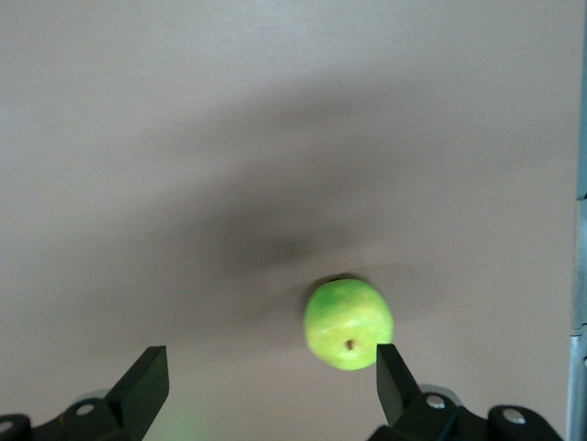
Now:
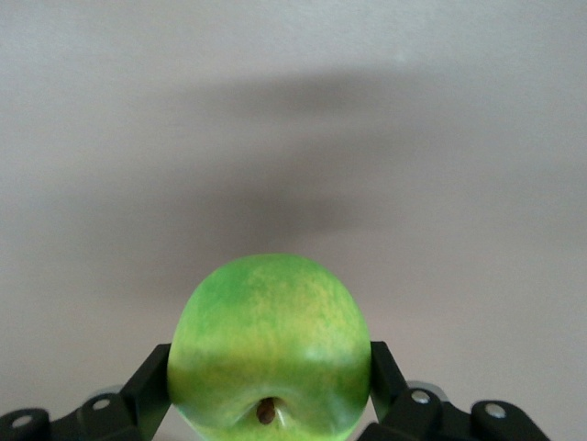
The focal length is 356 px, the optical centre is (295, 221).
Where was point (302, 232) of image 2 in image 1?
[138, 238]
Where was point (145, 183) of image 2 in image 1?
out of view
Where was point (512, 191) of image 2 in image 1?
[321, 143]
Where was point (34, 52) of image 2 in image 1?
out of view
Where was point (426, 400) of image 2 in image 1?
on the gripper
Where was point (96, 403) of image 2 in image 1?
on the gripper
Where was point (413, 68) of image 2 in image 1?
[170, 43]
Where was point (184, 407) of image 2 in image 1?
moved
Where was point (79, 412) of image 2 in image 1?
on the gripper
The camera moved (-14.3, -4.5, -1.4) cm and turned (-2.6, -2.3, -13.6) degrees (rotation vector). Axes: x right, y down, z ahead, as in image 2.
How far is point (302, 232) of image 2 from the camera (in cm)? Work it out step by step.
In image 1: (138, 238)
Lens distortion: small
Without the rotation = (138, 238) rotated by (2.6, 2.3, 13.6) degrees = (157, 187)
Parallax in x = 157 − 302 = -145 px
Pixels from centre = 157 − 295 = -138 px
Depth = (focal length × move right − pixels from centre × move ahead) ÷ parallax = (356 × (-14.3) − (-138) × (-1.4)) ÷ (-145) = (-5090.8 − 193.2) ÷ (-145) = -5284 ÷ (-145) = 36.4 cm
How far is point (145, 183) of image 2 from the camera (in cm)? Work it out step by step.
In image 1: out of view, so can't triangulate
Depth by eye ≈ 36.0 cm
